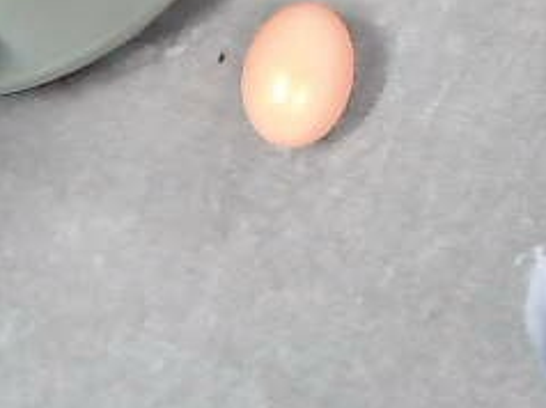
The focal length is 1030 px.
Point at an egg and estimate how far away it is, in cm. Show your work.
Location: (301, 56)
Edge pixels: (298, 3), (298, 147)
Apparent size = 147 - 3 = 144 px
Real size: about 5.6 cm
Depth = focal length * real size / apparent size = 1030 * 5.6 / 144 = 40.1 cm
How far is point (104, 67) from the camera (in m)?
0.45
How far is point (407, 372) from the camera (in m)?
0.37
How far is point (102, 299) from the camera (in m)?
0.41
